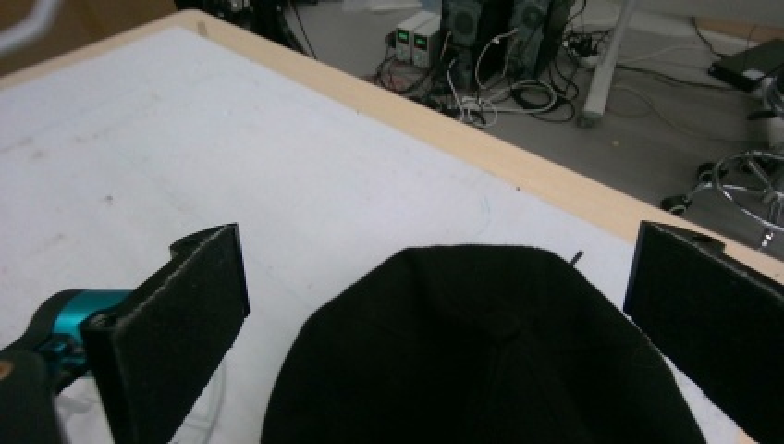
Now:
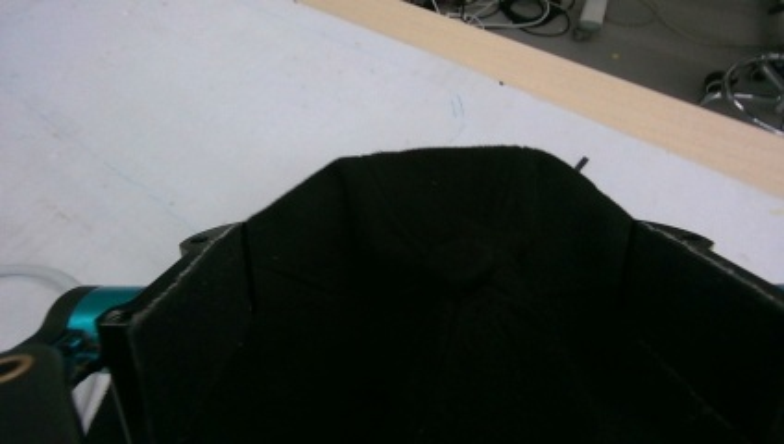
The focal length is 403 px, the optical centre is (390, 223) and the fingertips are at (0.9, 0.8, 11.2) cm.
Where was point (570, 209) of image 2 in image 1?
[568, 291]
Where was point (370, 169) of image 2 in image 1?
[431, 257]
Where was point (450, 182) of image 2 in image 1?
[484, 268]
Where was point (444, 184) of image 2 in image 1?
[481, 269]
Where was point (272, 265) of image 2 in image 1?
[368, 320]
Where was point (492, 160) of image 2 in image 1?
[515, 256]
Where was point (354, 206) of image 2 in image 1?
[419, 282]
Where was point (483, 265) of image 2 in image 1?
[514, 328]
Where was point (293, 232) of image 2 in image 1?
[378, 297]
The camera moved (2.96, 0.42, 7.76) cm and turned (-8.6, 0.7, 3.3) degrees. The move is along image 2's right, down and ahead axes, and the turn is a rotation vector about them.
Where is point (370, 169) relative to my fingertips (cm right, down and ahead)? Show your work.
In image 1: (431, 257)
Lens distortion: small
Corrected for the turn = (431, 257) rotated by (8.6, -0.7, -3.3) degrees = (426, 194)
Parallax in x = 426 - 370 = 56 px
Pixels from centre = 426 - 390 = 36 px
Depth = (focal length · move right - pixels from centre · move ahead) / parallax = (403 · 2.96 - 36 · 7.76) / 56 = (1192.88 - 279.36) / 56 = 913.52 / 56 = 16.3 cm
Right of the camera = (x - centre x) · depth / focal length = (370 - 390) · 16.3 / 403 = -0.8 cm
Down from the camera = (y - centre y) · depth / focal length = (169 - 223) · 16.3 / 403 = -2.2 cm
Offset = (right, down, depth) - fingertips = (-0.8, -2.2, 16.3) - (0.9, 0.8, 11.2) = (-1.7, -3.0, 5.1) cm
Between the fingers? no
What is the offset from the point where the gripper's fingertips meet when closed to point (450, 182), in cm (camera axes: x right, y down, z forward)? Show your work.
In image 1: (484, 268)
Lens distortion: small
Corrected for the turn = (484, 268) rotated by (8.6, -0.7, -3.3) degrees = (479, 202)
Parallax in x = 479 - 450 = 29 px
Pixels from centre = 479 - 390 = 89 px
Depth = (focal length · move right - pixels from centre · move ahead) / parallax = (403 · 2.96 - 89 · 7.76) / 29 = (1192.88 - 690.64) / 29 = 502.24 / 29 = 17.3 cm
Right of the camera = (x - centre x) · depth / focal length = (450 - 390) · 17.3 / 403 = 2.6 cm
Down from the camera = (y - centre y) · depth / focal length = (182 - 223) · 17.3 / 403 = -1.8 cm
Offset = (right, down, depth) - fingertips = (2.6, -1.8, 17.3) - (0.9, 0.8, 11.2) = (1.7, -2.6, 6.1) cm
Between the fingers? no
